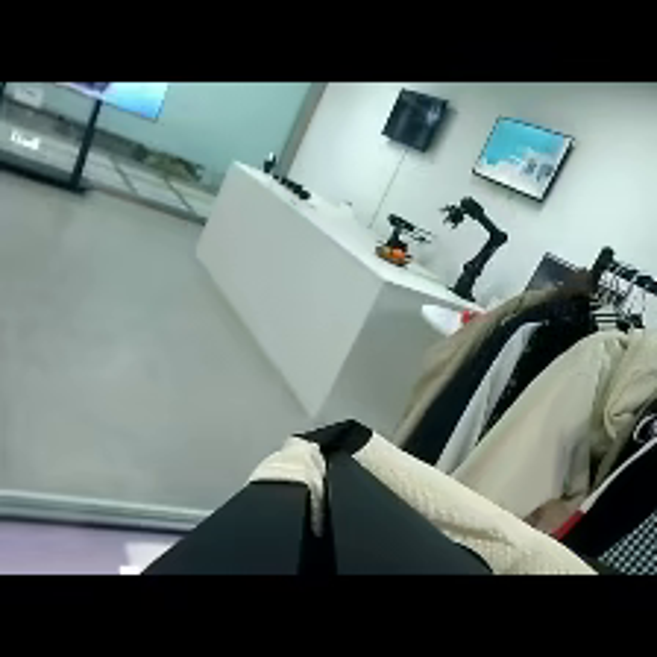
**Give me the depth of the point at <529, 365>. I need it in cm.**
I'd estimate 140.0cm.

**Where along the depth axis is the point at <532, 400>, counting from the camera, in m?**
Close to 1.288m.

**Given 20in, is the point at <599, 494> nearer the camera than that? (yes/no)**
no

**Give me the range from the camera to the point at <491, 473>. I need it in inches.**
Maybe 51.5in.

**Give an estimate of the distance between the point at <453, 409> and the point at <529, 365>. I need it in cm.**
It's about 17.9cm.

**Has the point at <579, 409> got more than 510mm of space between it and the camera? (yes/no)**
yes

